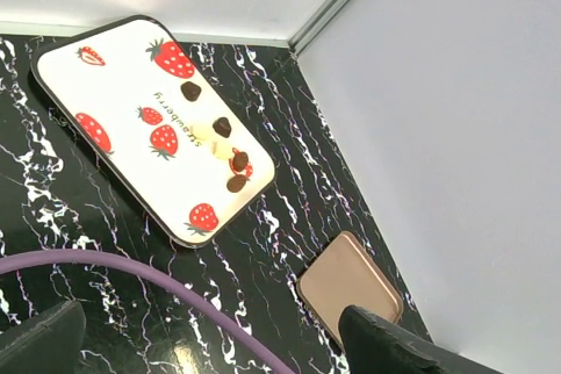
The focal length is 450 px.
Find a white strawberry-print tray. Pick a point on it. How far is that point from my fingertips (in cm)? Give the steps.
Where the fingertips would meet: pixel (211, 311), depth ≈ 14.9 cm
White strawberry-print tray: pixel (121, 79), depth ≈ 68.8 cm
Ahead = object depth - fingertip depth = 68.8 - 14.9 = 53.9 cm
Right of the fingertips ≈ -14.5 cm
Down from the fingertips ≈ -28.4 cm
Total distance = √(ahead² + right² + down²) = √(53.9² + (-14.5)² + (-28.4)²) = 62.6 cm
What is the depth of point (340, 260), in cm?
79.8
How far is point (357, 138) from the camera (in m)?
0.93
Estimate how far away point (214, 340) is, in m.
0.62
